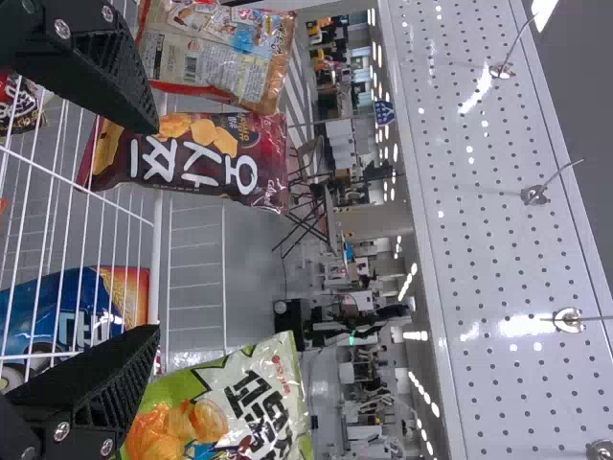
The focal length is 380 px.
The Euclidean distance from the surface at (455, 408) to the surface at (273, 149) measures 38.0cm.
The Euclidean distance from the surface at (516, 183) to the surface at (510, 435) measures 27.6cm.
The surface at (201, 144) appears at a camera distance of 44.6cm.
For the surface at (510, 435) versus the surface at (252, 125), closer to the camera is the surface at (510, 435).
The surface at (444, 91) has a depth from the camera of 49.5cm.
